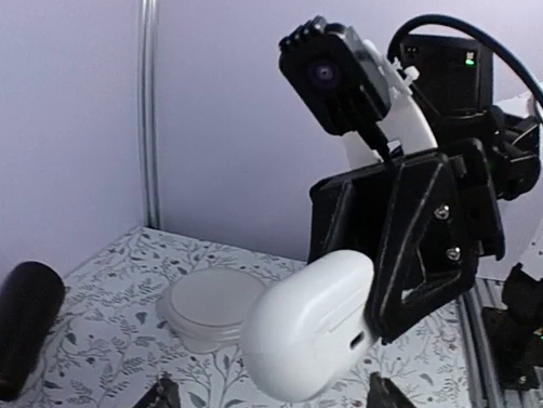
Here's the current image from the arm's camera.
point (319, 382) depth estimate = 10.0 cm
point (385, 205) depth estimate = 17.4 cm
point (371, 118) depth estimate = 16.5 cm
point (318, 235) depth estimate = 16.4 cm
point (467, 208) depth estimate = 16.1 cm
